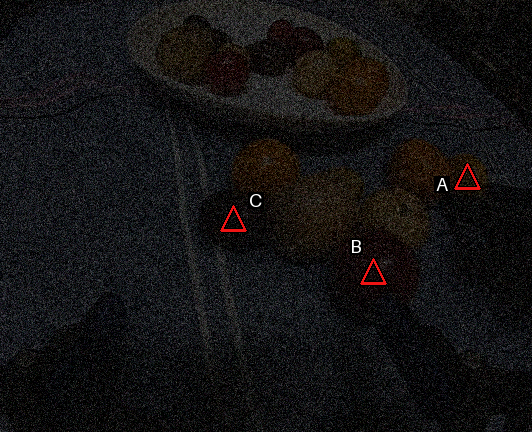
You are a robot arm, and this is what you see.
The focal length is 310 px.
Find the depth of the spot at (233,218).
137mm
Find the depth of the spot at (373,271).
116mm
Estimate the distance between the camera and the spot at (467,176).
190mm
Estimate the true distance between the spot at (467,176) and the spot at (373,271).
137mm
